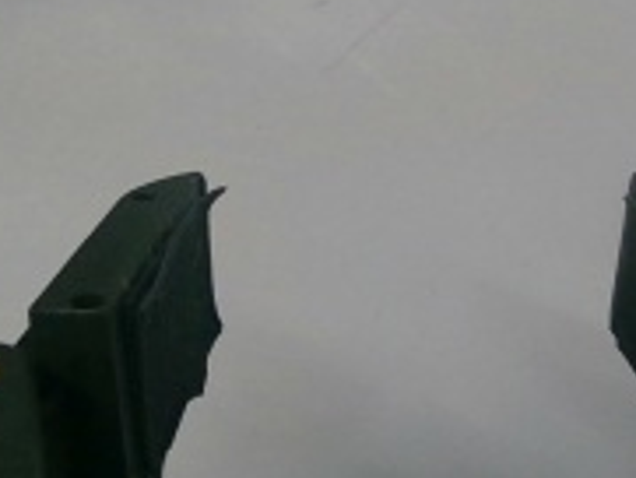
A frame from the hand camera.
pixel [198, 360] camera range (mm):
96
pixel [588, 339]-pixel [173, 107] closer to camera:
pixel [588, 339]
pixel [627, 420] depth (from camera) (mm):
139
pixel [50, 223] z distance from camera (mm):
203
3D distance between pixel [588, 339] and pixel [173, 107] (mm):
141
